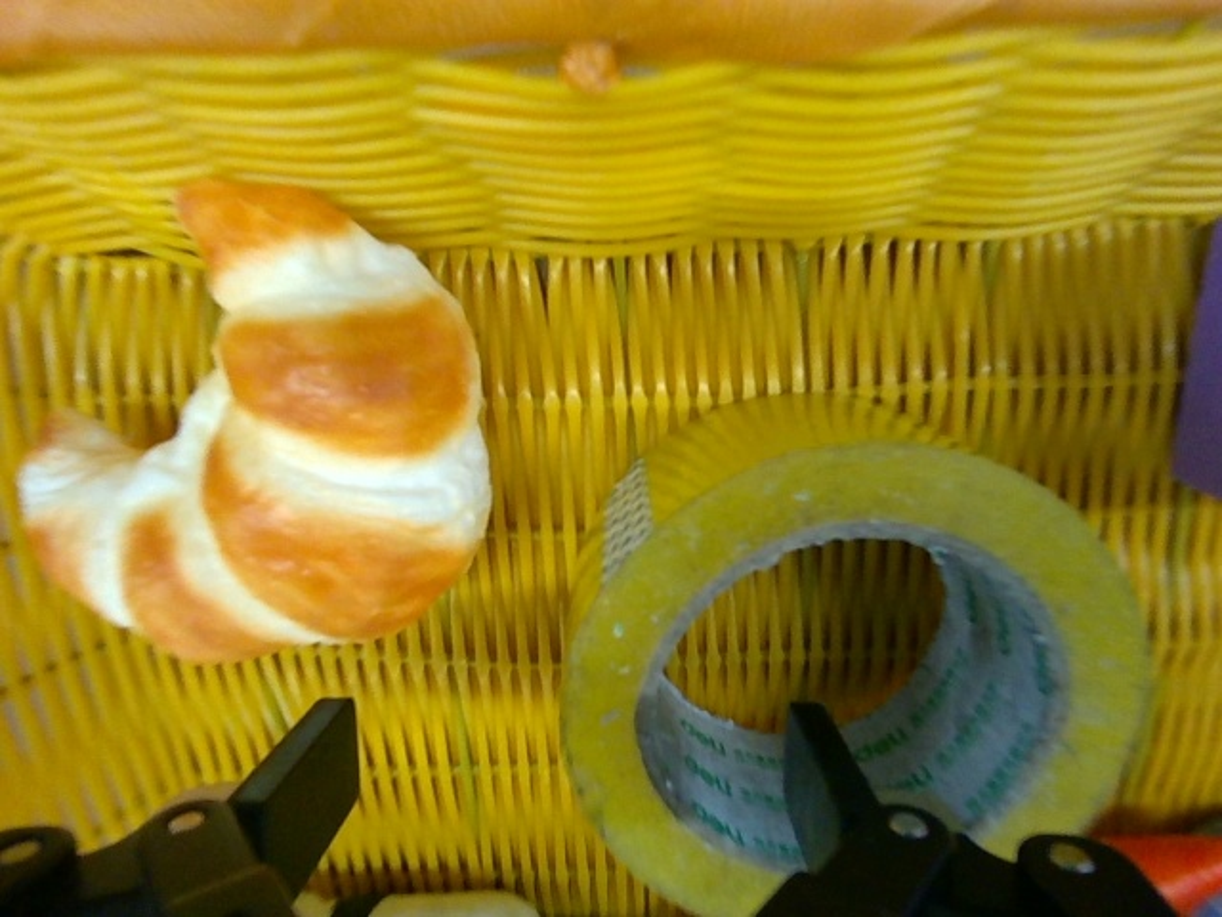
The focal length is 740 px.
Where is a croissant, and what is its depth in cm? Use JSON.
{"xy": [287, 459], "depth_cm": 12.7}
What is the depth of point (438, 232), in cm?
15.4
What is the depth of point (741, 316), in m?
0.170
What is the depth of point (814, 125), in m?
0.125
